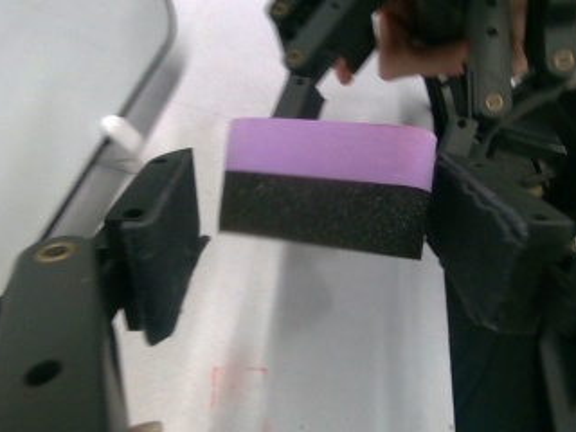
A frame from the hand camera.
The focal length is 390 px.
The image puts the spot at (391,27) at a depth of seven inches.
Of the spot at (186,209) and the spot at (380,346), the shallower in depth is the spot at (186,209).
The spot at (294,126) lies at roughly four inches from the camera.
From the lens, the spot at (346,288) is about eight inches away.
